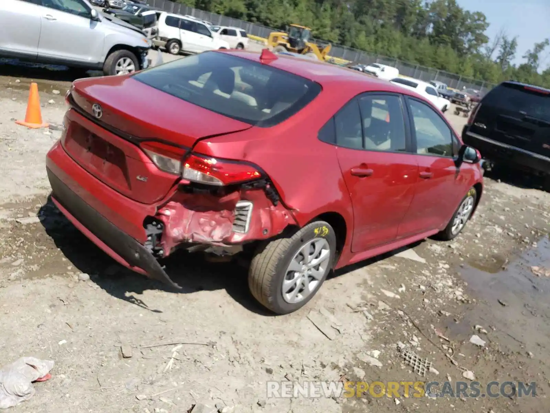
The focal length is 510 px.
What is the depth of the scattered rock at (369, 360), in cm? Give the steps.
Opposite edges: (357, 354), (382, 365)
True span ≈ 19.3 cm
Apparent span = √((382 - 357)² + (365 - 354)²) = 27 px
Distance from the camera = focal length · true span / apparent span = 510 · 19.3 / 27 = 364.6 cm
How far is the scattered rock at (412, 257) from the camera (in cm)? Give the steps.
Opposite edges: (394, 254), (426, 262)
True span ≈ 35.9 cm
Apparent span = √((426 - 394)² + (262 - 254)²) = 33 px
Distance from the camera = focal length · true span / apparent span = 510 · 35.9 / 33 = 554.8 cm
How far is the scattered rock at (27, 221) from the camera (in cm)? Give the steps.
Opposite edges: (16, 221), (39, 219)
True span ≈ 20.1 cm
Apparent span = √((39 - 16)² + (221 - 219)²) = 23 px
Distance from the camera = focal length · true span / apparent span = 510 · 20.1 / 23 = 445.7 cm
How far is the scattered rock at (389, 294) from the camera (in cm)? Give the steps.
Opposite edges: (380, 291), (400, 297)
True span ≈ 18.4 cm
Apparent span = √((400 - 380)² + (297 - 291)²) = 21 px
Distance from the camera = focal length · true span / apparent span = 510 · 18.4 / 21 = 446.9 cm
